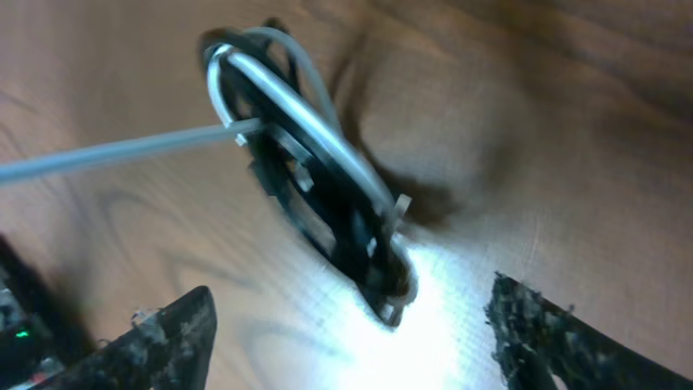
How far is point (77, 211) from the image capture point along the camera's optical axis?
1.236 feet

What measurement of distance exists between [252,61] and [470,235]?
12.9 cm

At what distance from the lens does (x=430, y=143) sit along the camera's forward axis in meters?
0.184

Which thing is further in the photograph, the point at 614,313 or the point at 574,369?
the point at 614,313

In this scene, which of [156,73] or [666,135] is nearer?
[666,135]

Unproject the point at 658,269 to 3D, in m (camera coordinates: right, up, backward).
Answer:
(0.128, -0.031, -0.142)

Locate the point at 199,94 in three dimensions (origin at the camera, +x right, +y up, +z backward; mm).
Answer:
(-110, 76, -269)

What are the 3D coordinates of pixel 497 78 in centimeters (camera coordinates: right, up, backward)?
(7.3, 5.5, -16.7)

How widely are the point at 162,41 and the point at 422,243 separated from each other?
0.860 feet

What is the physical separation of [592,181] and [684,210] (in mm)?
32

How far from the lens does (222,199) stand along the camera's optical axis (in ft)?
0.866

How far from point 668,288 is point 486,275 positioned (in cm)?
6.9

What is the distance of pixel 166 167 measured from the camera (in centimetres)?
29.5

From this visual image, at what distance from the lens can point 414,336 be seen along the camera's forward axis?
0.641ft

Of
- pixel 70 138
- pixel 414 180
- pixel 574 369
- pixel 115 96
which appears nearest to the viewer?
pixel 574 369

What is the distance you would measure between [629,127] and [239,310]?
10.08 inches

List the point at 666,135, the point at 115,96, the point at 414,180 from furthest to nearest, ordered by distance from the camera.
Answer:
the point at 115,96, the point at 414,180, the point at 666,135

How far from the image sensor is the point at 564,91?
0.504 feet

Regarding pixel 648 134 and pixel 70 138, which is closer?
pixel 648 134

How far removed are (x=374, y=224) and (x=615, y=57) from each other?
12.2 cm

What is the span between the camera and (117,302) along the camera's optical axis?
1.146ft

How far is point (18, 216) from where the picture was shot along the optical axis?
45.5 cm

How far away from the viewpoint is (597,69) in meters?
0.148
